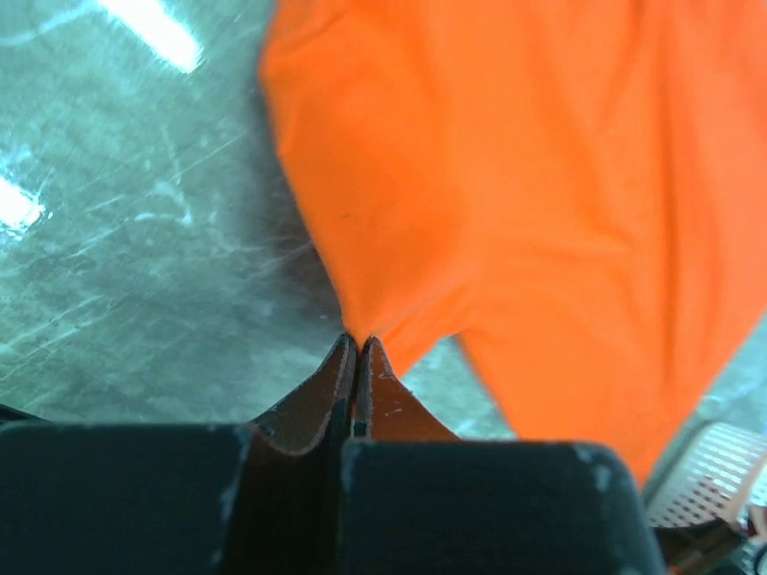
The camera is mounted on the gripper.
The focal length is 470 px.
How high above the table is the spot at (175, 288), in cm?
0.0 centimeters.
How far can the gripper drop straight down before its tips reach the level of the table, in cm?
12.1 centimeters.
